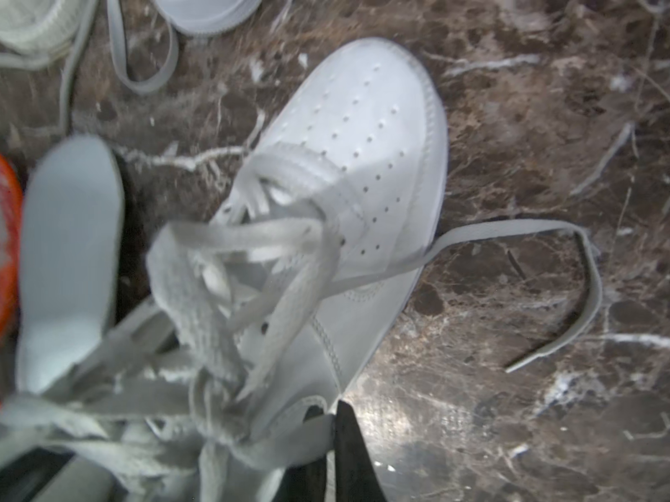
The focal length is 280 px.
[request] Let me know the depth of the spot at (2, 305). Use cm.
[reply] 18.7 cm
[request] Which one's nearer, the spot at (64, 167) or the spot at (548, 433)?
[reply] the spot at (548, 433)
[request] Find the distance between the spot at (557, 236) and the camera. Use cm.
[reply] 15.4 cm
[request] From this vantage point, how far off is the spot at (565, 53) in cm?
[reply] 15.5 cm
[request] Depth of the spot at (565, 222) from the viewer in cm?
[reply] 15.4 cm
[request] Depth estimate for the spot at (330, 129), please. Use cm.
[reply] 11.2 cm
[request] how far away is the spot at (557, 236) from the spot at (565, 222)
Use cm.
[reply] 0.8 cm
